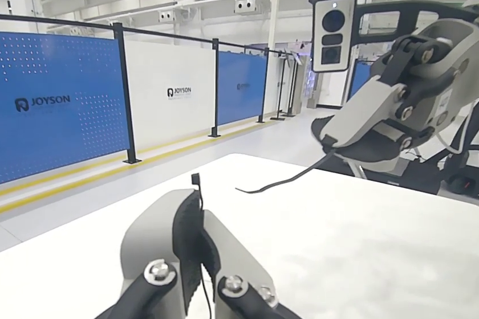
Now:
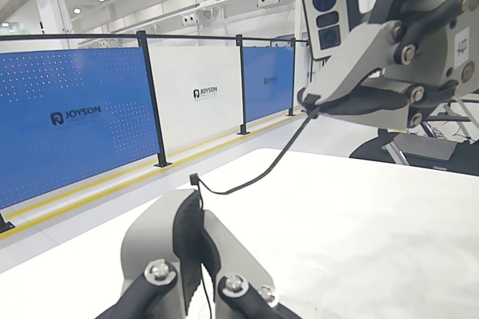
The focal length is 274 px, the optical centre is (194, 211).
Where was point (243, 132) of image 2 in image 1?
[214, 134]
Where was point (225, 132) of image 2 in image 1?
[196, 133]
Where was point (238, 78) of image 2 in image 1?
[211, 81]
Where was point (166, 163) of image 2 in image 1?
[136, 159]
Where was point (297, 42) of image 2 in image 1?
[271, 52]
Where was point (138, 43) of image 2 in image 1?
[114, 35]
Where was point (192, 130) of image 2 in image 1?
[163, 129]
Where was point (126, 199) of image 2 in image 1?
[93, 194]
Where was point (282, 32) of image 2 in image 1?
[256, 40]
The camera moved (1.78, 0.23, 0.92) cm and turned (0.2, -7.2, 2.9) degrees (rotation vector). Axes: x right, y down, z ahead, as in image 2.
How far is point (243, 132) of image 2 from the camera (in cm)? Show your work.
Same point in image 1: (214, 134)
Lens distortion: small
Without the rotation = (214, 134) rotated by (-0.2, 7.2, -2.9) degrees = (245, 132)
Shift in x = 245 - 243 = 2 px, too small to triangulate
Depth by eye ≈ 348.3 cm
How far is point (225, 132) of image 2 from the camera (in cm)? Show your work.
Same point in image 1: (196, 133)
Lens distortion: small
Without the rotation = (196, 133) rotated by (-0.2, 7.2, -2.9) degrees = (227, 133)
Shift in x = 227 - 225 = 2 px, too small to triangulate
Depth by eye ≈ 340.2 cm
